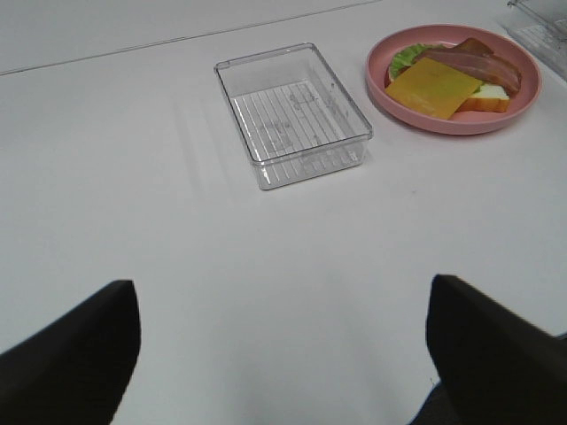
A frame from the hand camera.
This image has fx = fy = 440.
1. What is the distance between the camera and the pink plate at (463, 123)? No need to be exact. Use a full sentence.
The pink plate at (463, 123) appears at a camera distance of 49 centimetres.
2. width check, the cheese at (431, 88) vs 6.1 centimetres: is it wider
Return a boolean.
true
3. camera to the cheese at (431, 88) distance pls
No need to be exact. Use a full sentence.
From the viewpoint of this photo, the cheese at (431, 88) is 53 centimetres away.
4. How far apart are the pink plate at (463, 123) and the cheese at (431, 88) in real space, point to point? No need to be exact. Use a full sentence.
From the pink plate at (463, 123) to the cheese at (431, 88) it is 7 centimetres.
